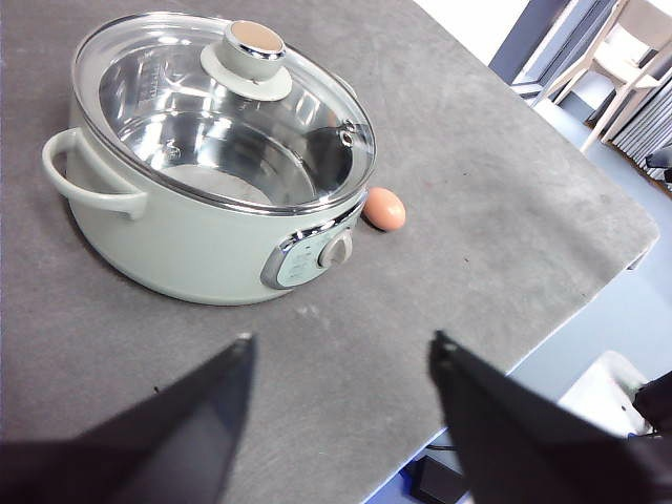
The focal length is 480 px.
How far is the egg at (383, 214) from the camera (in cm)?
56.4
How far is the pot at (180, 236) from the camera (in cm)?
34.7
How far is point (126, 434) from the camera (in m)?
0.080
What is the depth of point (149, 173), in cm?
30.8
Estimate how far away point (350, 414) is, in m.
0.400
